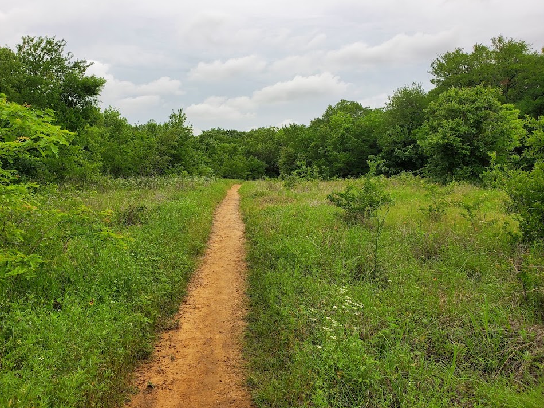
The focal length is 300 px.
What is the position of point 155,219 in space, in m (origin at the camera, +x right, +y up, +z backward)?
(-3.50, -0.48, -9.07)

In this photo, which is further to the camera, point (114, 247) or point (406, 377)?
point (114, 247)

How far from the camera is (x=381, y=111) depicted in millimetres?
44899

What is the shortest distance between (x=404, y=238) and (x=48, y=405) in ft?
22.5

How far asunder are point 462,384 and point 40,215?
6.14 meters

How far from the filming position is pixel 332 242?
7.12 m

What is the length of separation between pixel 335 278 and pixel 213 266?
318cm

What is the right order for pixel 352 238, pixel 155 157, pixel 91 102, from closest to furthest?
pixel 352 238
pixel 91 102
pixel 155 157

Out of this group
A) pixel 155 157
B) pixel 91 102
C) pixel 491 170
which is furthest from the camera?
pixel 155 157

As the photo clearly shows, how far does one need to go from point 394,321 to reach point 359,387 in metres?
1.20

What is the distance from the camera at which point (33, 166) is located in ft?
51.7

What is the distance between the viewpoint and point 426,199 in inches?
481

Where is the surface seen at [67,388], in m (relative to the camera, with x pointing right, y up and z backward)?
(-1.98, -1.78, -2.91)

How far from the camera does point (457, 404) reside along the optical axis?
9.29 feet

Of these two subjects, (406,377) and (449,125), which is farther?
(449,125)

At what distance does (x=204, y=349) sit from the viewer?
4339 mm

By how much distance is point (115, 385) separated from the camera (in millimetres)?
3376

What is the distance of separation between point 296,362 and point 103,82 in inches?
872

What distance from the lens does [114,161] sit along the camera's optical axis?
24.8m

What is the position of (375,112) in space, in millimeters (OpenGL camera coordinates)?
(14715, 13076, -43172)

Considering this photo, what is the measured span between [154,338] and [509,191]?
7247 millimetres

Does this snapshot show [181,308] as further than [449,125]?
No

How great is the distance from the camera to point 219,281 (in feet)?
21.5
